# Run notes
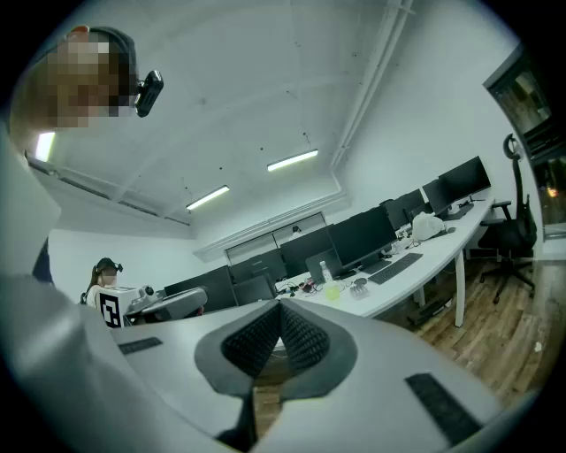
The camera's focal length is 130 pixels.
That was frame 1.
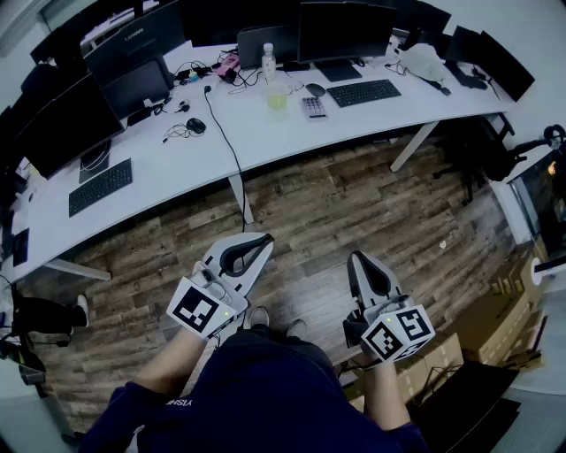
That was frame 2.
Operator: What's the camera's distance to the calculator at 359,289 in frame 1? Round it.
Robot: about 0.7 meters
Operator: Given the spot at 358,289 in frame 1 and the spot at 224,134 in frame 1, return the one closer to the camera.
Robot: the spot at 358,289 in frame 1
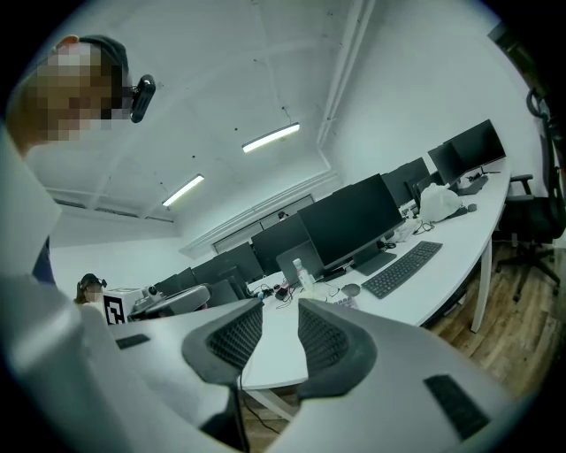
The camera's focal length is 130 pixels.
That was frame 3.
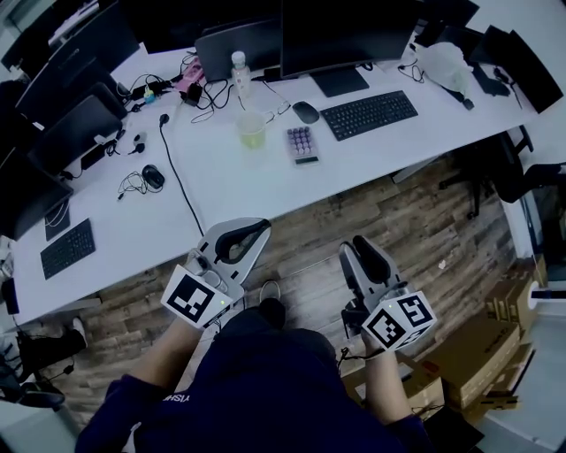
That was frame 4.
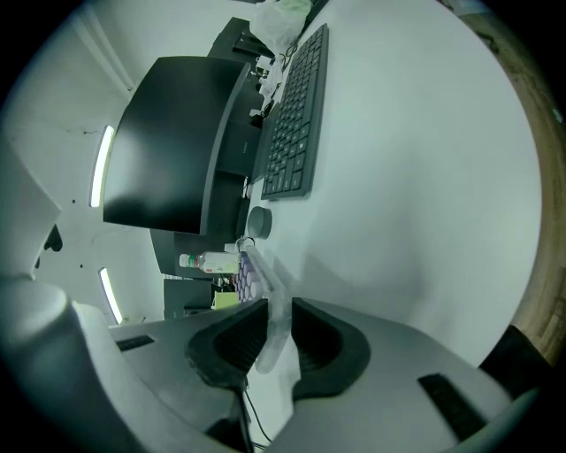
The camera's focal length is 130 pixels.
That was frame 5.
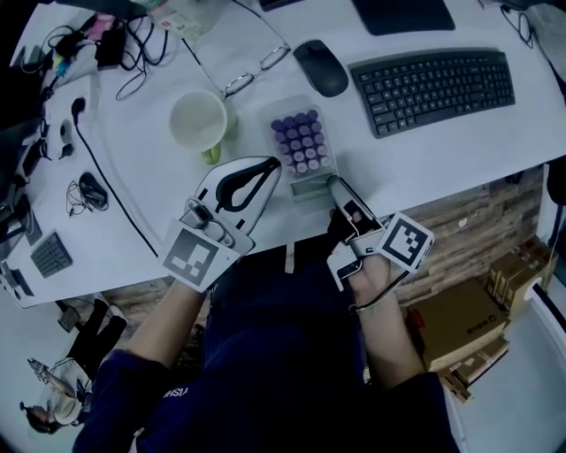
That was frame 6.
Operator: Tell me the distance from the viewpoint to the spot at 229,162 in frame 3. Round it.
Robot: about 2.9 meters
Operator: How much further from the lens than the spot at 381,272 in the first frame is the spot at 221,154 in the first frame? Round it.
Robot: about 1.7 meters
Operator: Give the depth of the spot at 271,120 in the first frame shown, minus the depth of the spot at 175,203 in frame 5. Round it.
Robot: 1.8 meters
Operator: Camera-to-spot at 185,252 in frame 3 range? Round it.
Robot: about 3.6 meters
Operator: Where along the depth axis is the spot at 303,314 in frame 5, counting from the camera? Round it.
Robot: about 0.1 meters
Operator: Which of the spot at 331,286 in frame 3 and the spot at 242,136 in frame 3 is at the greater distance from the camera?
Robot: the spot at 242,136 in frame 3
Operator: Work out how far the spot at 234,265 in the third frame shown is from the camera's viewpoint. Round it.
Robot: about 1.1 meters
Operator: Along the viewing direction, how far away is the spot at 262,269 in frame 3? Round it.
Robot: about 1.2 meters
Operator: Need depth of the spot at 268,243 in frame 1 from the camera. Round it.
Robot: about 4.1 meters
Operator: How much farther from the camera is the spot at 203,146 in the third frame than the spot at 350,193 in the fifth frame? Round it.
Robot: 2.1 meters
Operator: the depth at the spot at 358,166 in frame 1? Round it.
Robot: about 2.9 meters
